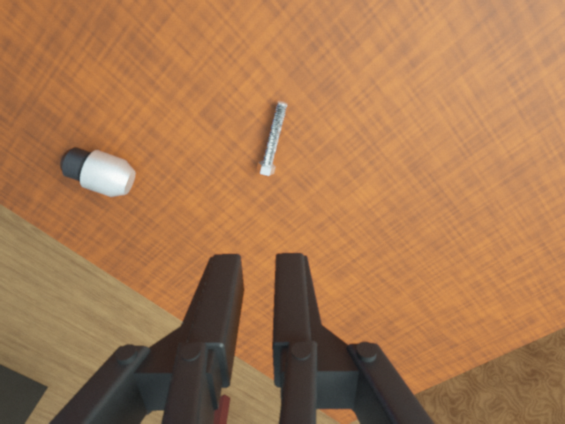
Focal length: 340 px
The spot at pixel 101,200 or the plug near 98,171, farther from camera? Reply in plain English.
The spot at pixel 101,200 is deeper.
the depth at the spot at pixel 317,108 (inches)? Reply in plain English.
Estimated at 7.4 inches.
How far into the scene is the bolt near 273,140, counting from the camera (inches)? Reply in plain English.
Depth: 7.6 inches.
For the log: distance between the plug near 98,171 and the bolt near 273,140 (inches)? Reply in plain English.
Best guess: 3.9 inches.
Is the spot at pixel 193,57 further back in the scene than the spot at pixel 265,288?
No.
Compute the depth of the spot at pixel 548,73 in camera coordinates. [inches] Reply in plain English.
7.0 inches from the camera.
Is the distance from the camera to the spot at pixel 15,390 smaller than the distance from the camera to the spot at pixel 452,105?
No.
Find the distance between the spot at pixel 452,105 and the spot at pixel 265,288. [inches] Reply in plain English.
I'd say 6.9 inches.
